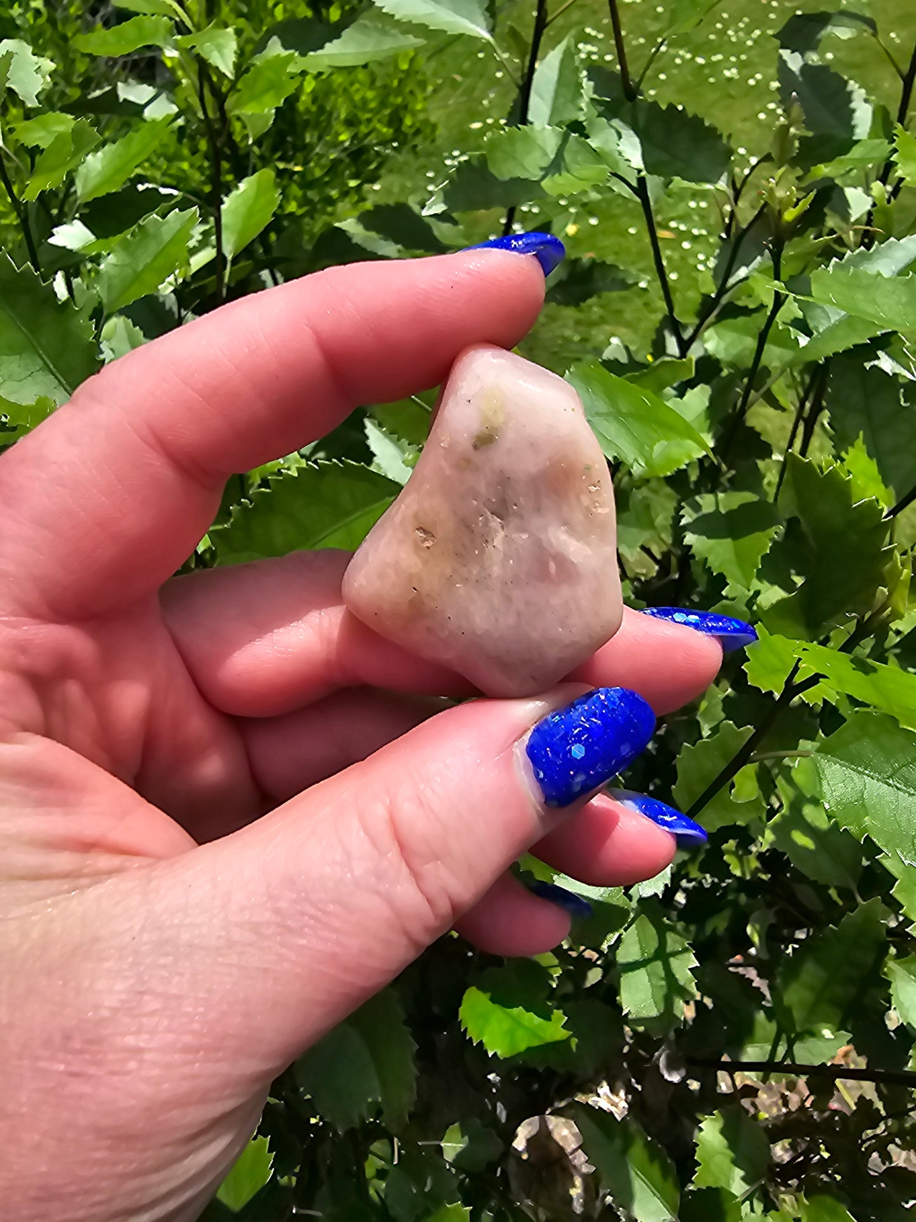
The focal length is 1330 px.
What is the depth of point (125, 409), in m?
0.185
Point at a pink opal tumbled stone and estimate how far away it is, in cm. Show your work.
Location: (497, 534)
Opposite edges: (478, 686), (522, 358)
Size in pixels = sqrt((522 - 478)**2 + (686 - 358)**2) = 331 px
True size ~ 4.6 cm
Distance from the camera = focal length * true size / size in pixels = 1330 * 4.6 / 331 = 18.5 cm
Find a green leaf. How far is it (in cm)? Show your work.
Location: (305, 512)
Opposite edges: (213, 544), (399, 485)
Size in pixels = sqrt((399 - 213)**2 + (544 - 485)**2) = 195 px
True size ~ 3.1 cm
Distance from the camera = focal length * true size / size in pixels = 1330 * 3.1 / 195 = 21.1 cm
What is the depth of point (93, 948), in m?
0.158
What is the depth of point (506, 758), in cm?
17.5
